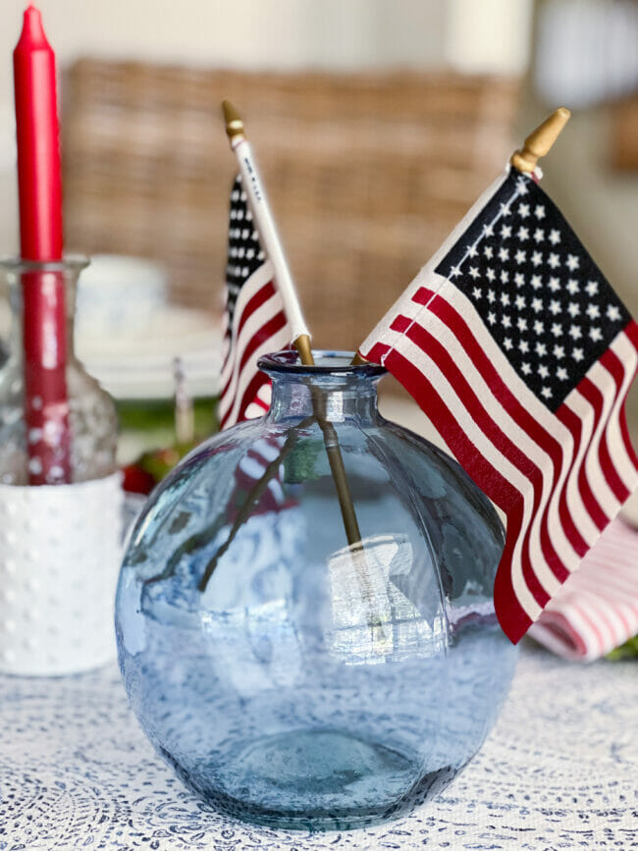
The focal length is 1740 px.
(1) How far is the spot at x=369, y=415 to the brown flag pole @ x=289, y=308? (Unit: centimeters) Format: JSON
Solution: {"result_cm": 5.5}
(2) distance camera the red taper candle
(Unit: centimeters) Format: JSON
Solution: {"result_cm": 74.9}
(3) Can you tell how far the spot at x=307, y=524 is from the camera? (Unit: centimeters) Format: JSON
Solution: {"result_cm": 64.5}
